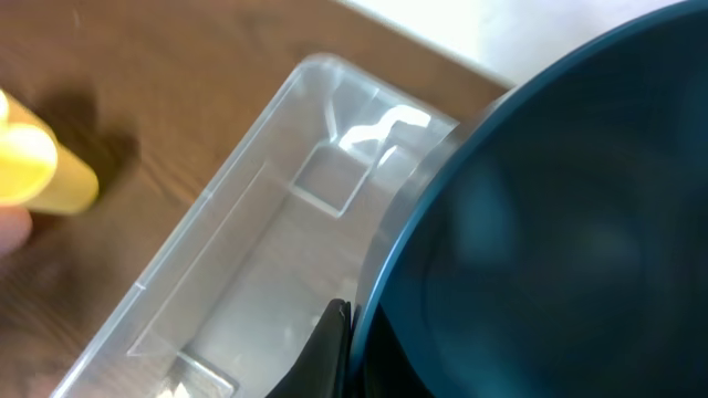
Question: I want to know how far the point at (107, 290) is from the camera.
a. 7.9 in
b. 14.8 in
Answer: b

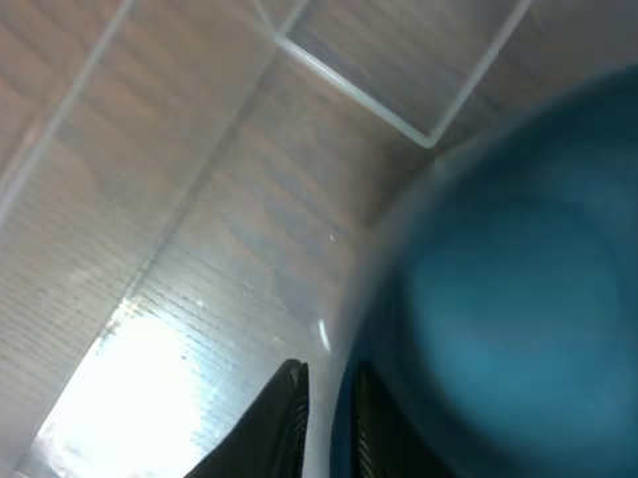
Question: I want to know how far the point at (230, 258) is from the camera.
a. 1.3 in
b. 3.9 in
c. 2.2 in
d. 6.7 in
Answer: d

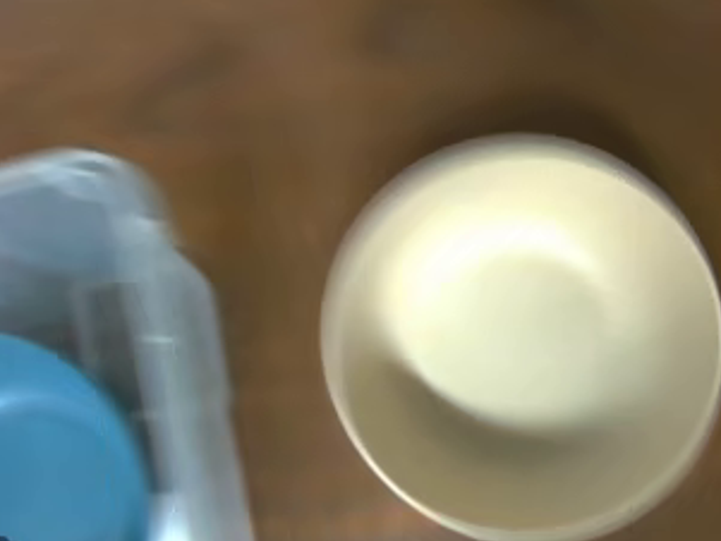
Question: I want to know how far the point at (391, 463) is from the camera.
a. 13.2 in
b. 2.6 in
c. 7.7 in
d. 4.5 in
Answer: a

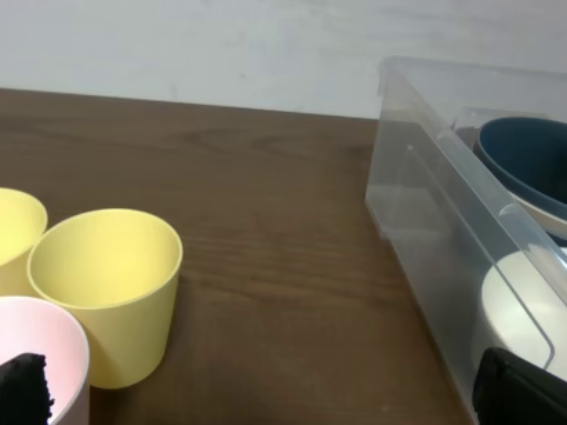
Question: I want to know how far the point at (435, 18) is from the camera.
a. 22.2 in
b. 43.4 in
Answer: a

